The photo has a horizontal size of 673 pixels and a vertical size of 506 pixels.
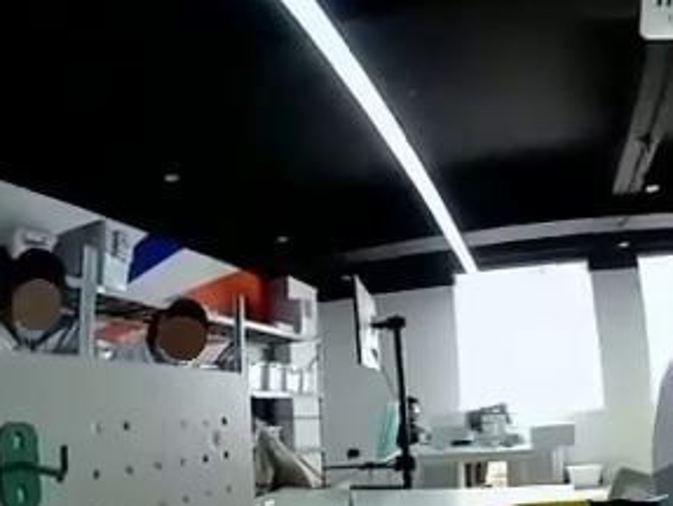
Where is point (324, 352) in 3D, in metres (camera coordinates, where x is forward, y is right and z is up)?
(5.489, -0.133, -1.115)

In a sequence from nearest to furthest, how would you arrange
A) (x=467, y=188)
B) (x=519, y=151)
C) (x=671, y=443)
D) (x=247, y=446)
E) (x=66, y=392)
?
(x=671, y=443) < (x=66, y=392) < (x=247, y=446) < (x=519, y=151) < (x=467, y=188)

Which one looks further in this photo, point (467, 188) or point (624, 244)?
point (624, 244)

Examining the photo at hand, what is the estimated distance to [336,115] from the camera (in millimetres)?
3148

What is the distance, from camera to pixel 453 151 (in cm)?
378.5

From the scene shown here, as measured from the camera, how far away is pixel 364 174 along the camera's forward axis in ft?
12.76

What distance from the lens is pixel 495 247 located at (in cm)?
549.1

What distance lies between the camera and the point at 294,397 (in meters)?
4.08

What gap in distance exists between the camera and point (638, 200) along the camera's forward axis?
4.25 m

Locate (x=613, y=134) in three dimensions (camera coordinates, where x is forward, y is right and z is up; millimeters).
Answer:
(3429, 2132, 1058)

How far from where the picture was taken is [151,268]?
3.93 metres

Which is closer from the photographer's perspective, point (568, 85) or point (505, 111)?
point (568, 85)

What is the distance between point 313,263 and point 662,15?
4.22m

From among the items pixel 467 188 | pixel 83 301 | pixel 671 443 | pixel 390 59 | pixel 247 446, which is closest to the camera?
pixel 671 443

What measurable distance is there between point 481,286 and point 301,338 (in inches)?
92.86

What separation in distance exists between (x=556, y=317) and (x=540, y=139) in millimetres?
2412

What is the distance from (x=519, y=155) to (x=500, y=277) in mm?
2062

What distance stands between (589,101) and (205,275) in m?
3.57

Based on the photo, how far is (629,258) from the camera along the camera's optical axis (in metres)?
5.12

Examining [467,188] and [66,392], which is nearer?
[66,392]

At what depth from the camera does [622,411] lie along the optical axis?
4554 mm

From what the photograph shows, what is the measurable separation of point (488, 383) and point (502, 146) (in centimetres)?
270.0

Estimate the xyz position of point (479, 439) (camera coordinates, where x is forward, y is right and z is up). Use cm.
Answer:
(352.0, 111.9, -140.1)
